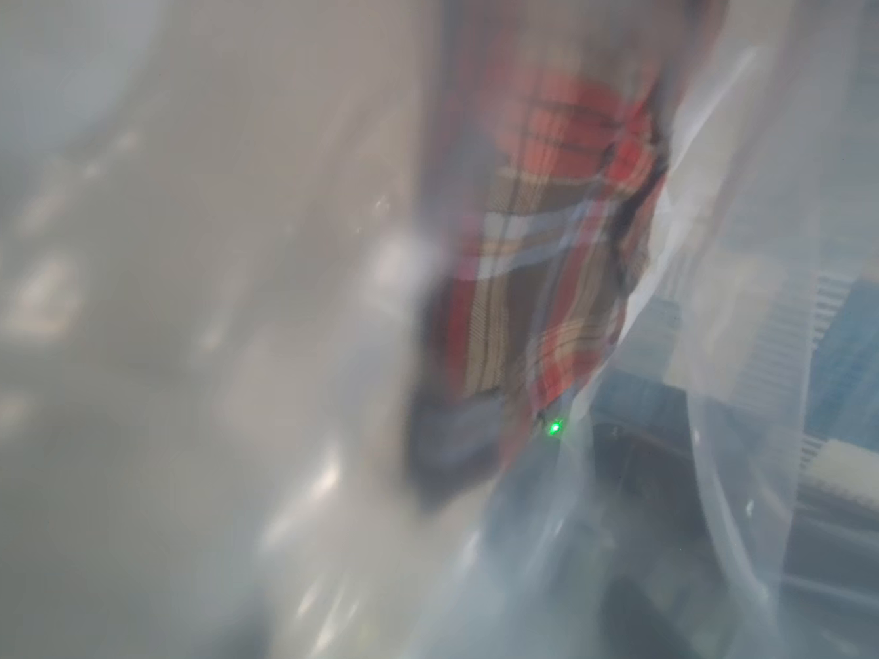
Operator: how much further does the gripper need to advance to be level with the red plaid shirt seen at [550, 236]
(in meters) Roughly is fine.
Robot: 0.09
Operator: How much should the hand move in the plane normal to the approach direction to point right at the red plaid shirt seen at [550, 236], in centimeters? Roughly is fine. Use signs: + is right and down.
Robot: 4, -5
